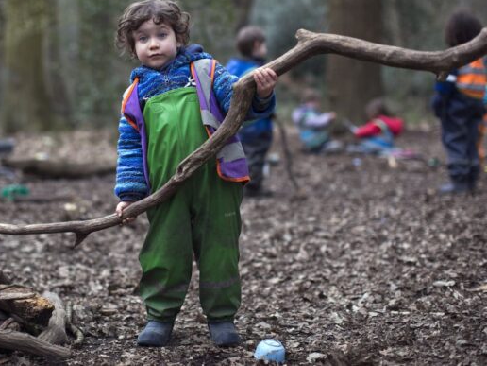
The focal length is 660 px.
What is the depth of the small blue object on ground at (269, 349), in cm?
298.8
